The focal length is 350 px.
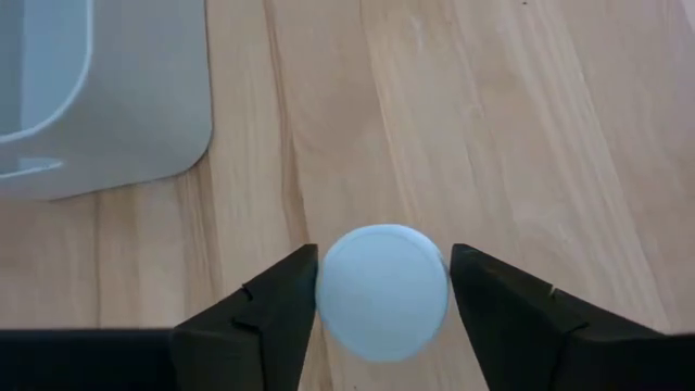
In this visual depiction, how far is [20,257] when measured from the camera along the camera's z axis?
0.203 metres

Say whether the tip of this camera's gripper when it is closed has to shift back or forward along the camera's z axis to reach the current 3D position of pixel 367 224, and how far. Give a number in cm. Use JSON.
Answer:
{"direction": "forward", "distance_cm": 6.1}

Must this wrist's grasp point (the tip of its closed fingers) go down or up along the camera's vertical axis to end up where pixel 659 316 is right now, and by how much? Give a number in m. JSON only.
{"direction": "down", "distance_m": 0.030}

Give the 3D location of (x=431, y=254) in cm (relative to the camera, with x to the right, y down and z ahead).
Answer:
(2.2, 1.5, 9.4)

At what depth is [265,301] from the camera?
0.068 meters

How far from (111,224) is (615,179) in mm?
256

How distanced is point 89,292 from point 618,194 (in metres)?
0.269

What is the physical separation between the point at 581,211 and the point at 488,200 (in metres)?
0.040

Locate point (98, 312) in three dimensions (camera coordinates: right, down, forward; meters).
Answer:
(-0.135, 0.062, 0.188)

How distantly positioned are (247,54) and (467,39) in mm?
120

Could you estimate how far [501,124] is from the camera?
6.60 inches

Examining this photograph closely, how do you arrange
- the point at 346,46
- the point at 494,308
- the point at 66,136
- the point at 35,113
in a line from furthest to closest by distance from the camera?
the point at 35,113 > the point at 346,46 > the point at 66,136 > the point at 494,308

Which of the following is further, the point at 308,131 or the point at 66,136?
the point at 308,131

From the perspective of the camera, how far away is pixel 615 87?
0.161m

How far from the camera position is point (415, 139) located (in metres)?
0.174

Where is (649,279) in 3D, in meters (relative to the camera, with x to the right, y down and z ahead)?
(0.126, 0.035, 0.146)

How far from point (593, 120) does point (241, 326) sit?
0.175 metres

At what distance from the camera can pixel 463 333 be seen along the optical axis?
154 mm

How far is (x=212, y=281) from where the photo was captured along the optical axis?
0.590 ft

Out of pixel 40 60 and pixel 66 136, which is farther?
pixel 40 60

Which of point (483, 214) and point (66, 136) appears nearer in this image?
point (66, 136)

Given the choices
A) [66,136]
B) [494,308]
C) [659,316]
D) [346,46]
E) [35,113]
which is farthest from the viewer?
[35,113]

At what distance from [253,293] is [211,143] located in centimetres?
14.5

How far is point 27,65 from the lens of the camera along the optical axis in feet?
0.727

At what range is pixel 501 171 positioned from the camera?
0.164 metres

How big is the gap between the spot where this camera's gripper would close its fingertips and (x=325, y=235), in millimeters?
68

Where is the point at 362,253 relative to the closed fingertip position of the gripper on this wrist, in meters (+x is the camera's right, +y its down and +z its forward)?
(-0.007, -0.003, -0.014)
